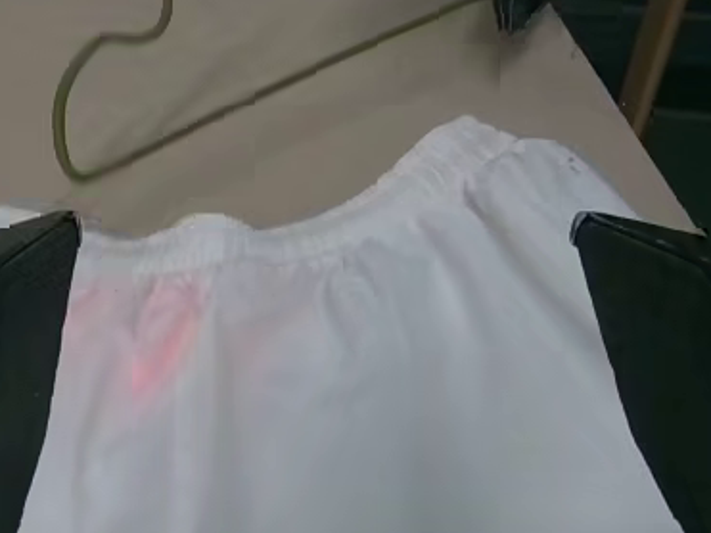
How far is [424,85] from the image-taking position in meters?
0.392

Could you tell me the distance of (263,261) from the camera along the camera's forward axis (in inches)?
12.08

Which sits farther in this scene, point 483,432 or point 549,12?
point 549,12

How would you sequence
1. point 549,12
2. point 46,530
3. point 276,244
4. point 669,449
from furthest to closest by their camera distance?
point 549,12
point 276,244
point 46,530
point 669,449

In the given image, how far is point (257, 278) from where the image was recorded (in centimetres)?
30.1

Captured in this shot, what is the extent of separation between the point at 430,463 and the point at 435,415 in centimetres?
1.8

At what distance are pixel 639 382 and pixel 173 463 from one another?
0.612ft

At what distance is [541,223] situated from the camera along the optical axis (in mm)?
296

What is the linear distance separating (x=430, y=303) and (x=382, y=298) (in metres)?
0.018

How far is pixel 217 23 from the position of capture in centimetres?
44.0

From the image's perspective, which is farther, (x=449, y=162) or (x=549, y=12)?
(x=549, y=12)

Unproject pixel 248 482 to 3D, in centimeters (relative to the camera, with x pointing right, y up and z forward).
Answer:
(-3.5, -6.9, 24.8)

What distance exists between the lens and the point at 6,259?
0.253ft

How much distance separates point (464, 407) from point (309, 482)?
59 mm

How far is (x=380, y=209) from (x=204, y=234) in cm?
7.3

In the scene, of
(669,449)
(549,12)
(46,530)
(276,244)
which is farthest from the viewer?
(549,12)

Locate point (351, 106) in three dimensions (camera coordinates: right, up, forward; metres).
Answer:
(-0.002, 0.082, 0.383)

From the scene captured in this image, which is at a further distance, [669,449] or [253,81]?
[253,81]

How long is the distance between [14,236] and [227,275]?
0.710ft

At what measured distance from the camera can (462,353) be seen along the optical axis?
28.1cm

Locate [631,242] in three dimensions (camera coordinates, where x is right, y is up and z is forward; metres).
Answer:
(0.033, 0.003, 0.097)

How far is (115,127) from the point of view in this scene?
0.378 metres

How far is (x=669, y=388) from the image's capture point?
0.089m
